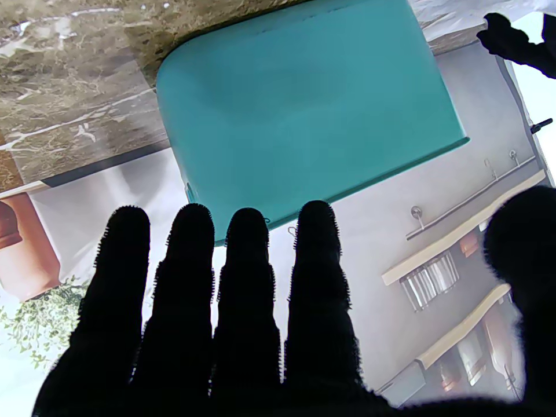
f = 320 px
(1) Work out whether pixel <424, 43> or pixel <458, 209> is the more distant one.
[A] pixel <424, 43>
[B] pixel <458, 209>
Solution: [B] pixel <458, 209>
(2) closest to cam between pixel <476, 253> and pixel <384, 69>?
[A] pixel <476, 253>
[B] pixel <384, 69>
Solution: [B] pixel <384, 69>
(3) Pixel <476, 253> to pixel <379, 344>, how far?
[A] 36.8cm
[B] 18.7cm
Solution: [A] 36.8cm
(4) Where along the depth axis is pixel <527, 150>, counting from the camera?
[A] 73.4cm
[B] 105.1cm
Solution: [B] 105.1cm
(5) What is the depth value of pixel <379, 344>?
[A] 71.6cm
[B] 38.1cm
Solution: [A] 71.6cm
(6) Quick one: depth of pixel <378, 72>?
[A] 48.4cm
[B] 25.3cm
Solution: [B] 25.3cm
